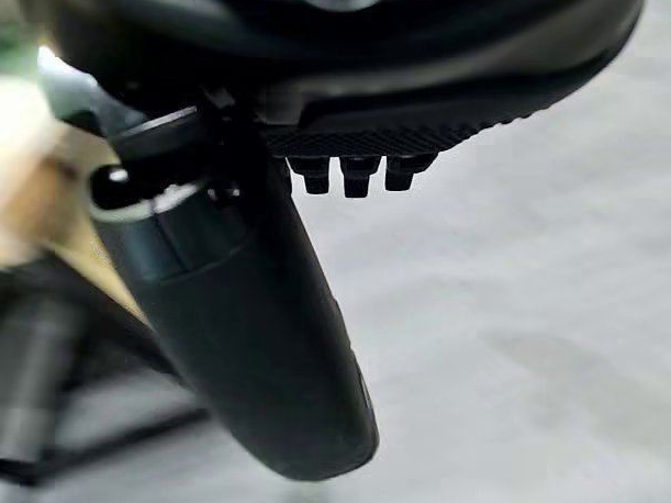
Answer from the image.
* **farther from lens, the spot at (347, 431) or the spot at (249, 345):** The spot at (347, 431)
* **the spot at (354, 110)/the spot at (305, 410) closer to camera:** The spot at (354, 110)
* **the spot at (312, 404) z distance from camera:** 0.08 m
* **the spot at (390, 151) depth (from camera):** 0.08 m
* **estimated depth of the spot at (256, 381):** 0.07 m
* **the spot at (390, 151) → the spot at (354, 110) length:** 0.02 m
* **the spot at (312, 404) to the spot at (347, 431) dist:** 0.02 m
